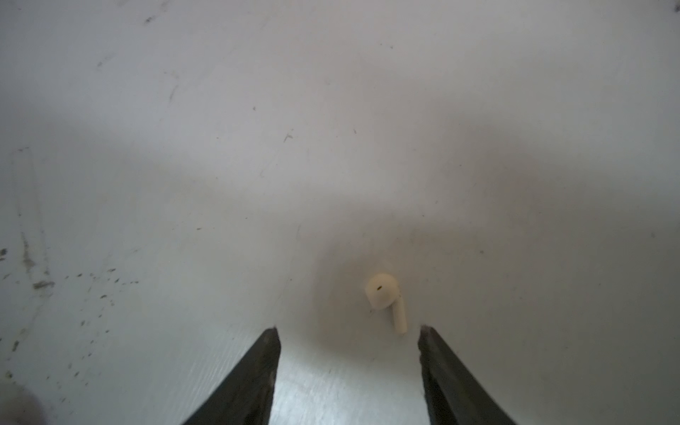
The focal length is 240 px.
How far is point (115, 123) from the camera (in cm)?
15.1
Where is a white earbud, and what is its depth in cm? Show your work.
Location: (383, 293)
Edge pixels: (374, 308), (403, 300)
Apparent size = sqrt((403 - 374)**2 + (308 - 300)**2) = 30 px
Physical size ~ 1.7 cm
Depth = focal length * physical size / apparent size = 240 * 1.7 / 30 = 13.6 cm
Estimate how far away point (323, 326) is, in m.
0.130
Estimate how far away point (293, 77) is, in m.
0.155
